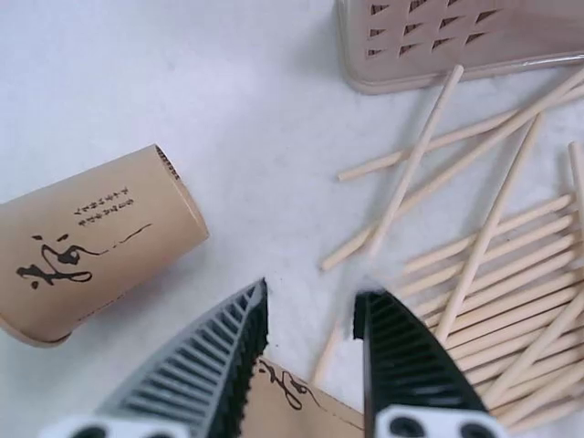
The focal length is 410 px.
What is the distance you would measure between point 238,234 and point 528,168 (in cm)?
14.7

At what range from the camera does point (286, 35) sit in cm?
22.9

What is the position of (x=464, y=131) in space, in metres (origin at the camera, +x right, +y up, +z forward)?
(0.090, 0.041, 0.206)

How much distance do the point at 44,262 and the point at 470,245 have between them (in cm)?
18.3

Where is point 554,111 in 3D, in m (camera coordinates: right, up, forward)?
(0.134, 0.051, 0.206)

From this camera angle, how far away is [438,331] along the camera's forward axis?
190 mm

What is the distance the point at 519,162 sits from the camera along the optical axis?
0.662ft

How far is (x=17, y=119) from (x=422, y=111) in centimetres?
22.3

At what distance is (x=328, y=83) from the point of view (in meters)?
0.222

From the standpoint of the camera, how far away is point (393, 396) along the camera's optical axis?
8.7 cm

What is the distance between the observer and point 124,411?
8.5 cm

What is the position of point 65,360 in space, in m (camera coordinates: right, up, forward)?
(-0.110, -0.074, 0.211)

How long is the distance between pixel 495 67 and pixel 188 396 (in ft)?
0.681

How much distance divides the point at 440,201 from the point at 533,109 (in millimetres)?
63

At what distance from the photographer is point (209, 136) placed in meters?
0.223

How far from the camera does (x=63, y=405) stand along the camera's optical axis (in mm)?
208

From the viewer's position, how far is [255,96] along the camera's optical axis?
22.5cm
